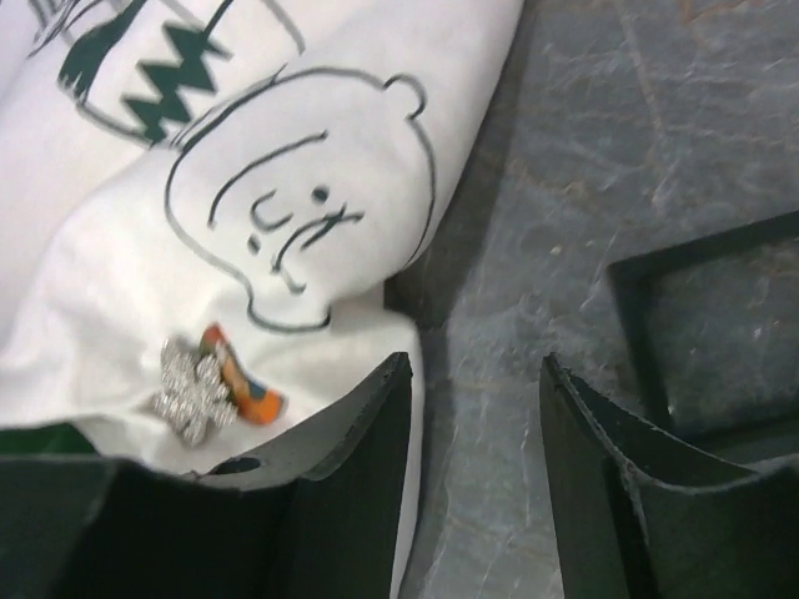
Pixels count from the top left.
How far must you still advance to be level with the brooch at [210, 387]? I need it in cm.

2.5

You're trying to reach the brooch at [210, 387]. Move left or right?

left

